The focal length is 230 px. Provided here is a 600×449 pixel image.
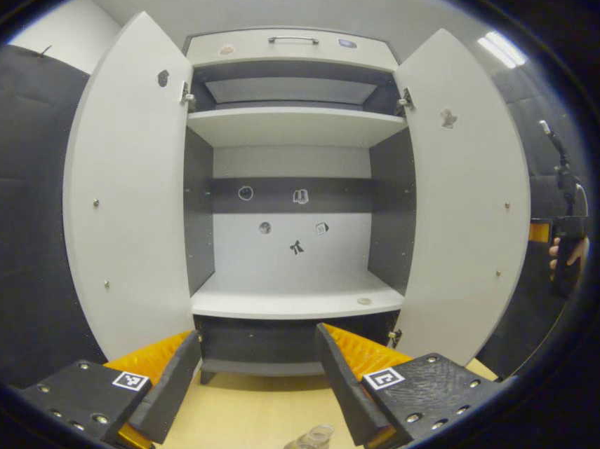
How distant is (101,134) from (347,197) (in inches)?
26.05

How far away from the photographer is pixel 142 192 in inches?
9.58

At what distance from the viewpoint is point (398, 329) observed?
0.454 metres

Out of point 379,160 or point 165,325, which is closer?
point 165,325

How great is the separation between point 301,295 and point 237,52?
676 millimetres

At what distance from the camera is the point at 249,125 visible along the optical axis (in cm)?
46.8

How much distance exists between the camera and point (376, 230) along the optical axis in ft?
2.235

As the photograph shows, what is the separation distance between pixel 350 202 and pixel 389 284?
0.311 m

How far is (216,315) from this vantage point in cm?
40.3

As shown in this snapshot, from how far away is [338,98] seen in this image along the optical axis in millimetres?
613

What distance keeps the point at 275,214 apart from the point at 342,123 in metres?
0.367

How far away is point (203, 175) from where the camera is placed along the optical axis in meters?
0.565

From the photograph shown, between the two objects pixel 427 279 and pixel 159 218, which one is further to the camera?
pixel 427 279

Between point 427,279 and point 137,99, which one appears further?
point 427,279

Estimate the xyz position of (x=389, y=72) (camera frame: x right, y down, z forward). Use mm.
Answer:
(254, -417, 407)

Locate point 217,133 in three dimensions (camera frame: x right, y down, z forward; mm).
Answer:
(-203, -271, 509)

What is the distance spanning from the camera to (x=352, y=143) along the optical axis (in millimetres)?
645
